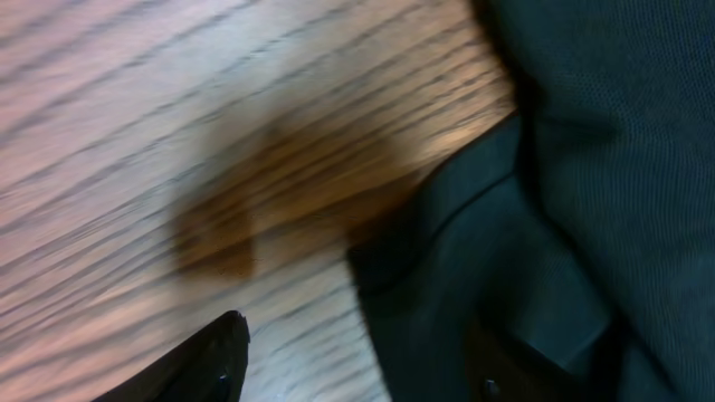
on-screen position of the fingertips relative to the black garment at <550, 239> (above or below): below
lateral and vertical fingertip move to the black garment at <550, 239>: right by 6cm; up by 1cm
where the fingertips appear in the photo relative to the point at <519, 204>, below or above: below
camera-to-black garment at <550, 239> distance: 11cm
